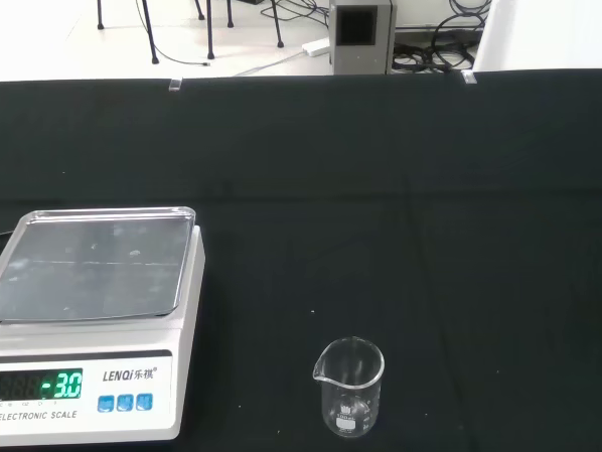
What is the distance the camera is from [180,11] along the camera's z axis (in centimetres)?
280.9

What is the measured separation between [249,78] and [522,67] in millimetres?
663

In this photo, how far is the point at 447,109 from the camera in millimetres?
969

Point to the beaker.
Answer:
[348, 386]

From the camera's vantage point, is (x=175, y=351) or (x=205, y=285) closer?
(x=175, y=351)

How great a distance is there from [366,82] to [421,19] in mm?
1500

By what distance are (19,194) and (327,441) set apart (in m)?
0.525

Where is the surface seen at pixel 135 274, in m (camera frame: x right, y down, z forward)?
(-0.160, 0.047, 0.600)

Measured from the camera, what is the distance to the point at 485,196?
801 mm

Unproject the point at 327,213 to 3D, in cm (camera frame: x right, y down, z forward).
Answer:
(3.4, -1.5, 77.6)

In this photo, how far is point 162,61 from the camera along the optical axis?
2433mm

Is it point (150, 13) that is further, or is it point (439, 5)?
point (150, 13)

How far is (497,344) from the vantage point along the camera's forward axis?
0.620m

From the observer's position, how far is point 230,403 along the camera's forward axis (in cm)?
57.2

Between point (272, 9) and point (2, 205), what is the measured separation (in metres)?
2.263

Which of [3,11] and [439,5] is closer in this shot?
[439,5]

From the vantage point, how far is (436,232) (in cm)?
74.9

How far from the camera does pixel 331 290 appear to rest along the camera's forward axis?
2.221ft
